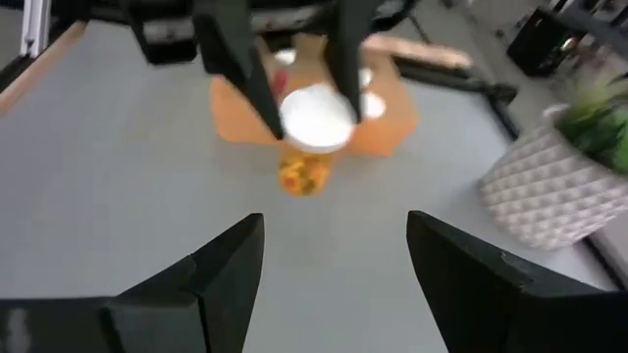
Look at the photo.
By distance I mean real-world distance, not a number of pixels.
How far is the spot at pixel (90,145) to the spot at pixel (546,77)?
Answer:
around 364.4 cm
Please give distance of the spot at pixel (541,137) from the spot at pixel (590,39).
Answer:
around 336.5 cm
Find the distance between the spot at pixel (507,54) and the camera.
Answer:
around 307.2 cm
How far from the spot at pixel (403,55) is the spot at pixel (507,54)?
Answer:
around 312.4 cm
Can you tell if the spot at pixel (590,39) is closer to the camera than the spot at pixel (541,137)? Yes or no?
Answer:
no
In this picture, how far from the camera is the spot at pixel (90,145)?
Answer:
around 33.6 cm
Estimate the distance between the camera and the spot at pixel (56,142).
Answer:
around 32.8 cm
Where along the depth axis is the spot at pixel (403,55), counting from the camera?
Answer:
around 63.1 cm
